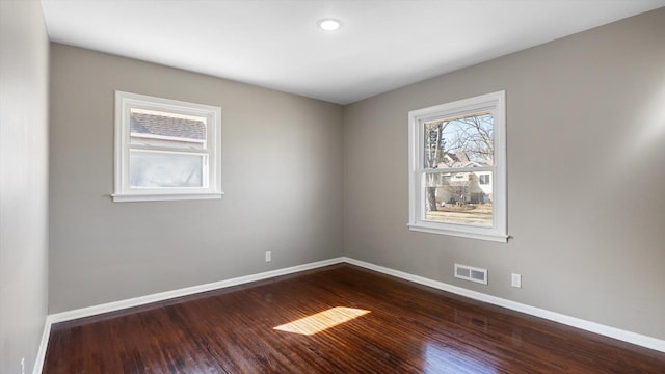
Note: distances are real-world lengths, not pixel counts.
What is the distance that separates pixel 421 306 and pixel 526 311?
98 cm

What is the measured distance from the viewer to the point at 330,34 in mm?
2834

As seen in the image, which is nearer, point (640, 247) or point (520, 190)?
point (640, 247)

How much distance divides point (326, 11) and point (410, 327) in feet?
8.82

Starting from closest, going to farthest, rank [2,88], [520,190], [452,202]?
[2,88]
[520,190]
[452,202]

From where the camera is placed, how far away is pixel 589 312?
276cm

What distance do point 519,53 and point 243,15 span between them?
2598 mm

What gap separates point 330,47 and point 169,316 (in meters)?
2.98

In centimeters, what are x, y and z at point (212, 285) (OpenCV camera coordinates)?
(-143, 117, 387)

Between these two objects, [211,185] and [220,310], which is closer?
[220,310]

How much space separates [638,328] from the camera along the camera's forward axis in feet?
8.29

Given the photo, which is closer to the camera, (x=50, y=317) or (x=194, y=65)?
(x=50, y=317)

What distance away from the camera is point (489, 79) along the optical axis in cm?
341

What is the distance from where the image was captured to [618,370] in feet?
7.17

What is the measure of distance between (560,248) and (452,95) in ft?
6.35

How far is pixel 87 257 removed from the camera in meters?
3.09

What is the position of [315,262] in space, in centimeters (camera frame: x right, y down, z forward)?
(-26, 114, 490)

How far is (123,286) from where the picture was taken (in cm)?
328

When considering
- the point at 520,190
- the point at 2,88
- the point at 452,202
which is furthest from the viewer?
the point at 452,202

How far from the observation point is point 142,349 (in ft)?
8.13

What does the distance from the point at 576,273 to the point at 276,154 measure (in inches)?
140

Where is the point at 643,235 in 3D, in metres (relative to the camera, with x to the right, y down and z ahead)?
(2.40, 0.37, 2.51)

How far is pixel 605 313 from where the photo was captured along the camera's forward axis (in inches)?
105
